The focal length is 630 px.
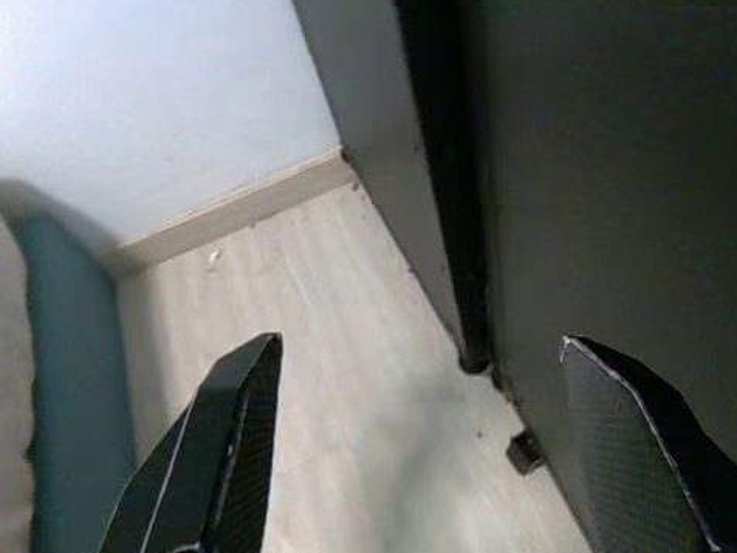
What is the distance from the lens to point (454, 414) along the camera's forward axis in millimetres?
854

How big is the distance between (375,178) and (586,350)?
31.55 inches

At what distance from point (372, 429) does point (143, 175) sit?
0.528 meters

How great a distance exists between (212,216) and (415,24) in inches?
30.00

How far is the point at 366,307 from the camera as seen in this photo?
988 mm

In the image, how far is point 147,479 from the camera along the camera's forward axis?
0.240ft

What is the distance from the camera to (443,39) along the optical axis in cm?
41.3

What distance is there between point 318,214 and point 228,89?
0.913ft

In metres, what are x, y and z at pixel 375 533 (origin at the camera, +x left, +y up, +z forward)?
(-0.009, -0.317, 0.790)

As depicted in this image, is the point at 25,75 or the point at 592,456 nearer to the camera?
the point at 592,456

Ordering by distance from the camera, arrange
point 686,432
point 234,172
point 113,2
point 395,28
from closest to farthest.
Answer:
1. point 686,432
2. point 395,28
3. point 113,2
4. point 234,172

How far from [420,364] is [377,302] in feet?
0.429

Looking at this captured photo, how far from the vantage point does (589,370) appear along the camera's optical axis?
10.1 centimetres

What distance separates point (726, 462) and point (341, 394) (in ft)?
2.790

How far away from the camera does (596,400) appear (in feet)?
0.319

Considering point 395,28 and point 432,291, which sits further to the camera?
point 432,291

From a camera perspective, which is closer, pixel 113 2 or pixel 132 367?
pixel 113 2

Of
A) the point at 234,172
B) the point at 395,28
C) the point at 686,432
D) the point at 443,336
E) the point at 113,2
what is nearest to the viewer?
the point at 686,432

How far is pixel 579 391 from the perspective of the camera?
10.5 centimetres

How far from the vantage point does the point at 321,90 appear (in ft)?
3.251

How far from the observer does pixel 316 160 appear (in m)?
1.092

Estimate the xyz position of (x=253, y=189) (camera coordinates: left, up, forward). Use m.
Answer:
(0.196, 0.147, 1.093)

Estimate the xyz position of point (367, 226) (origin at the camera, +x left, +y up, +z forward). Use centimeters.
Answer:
(0.0, 8.3, 108.5)
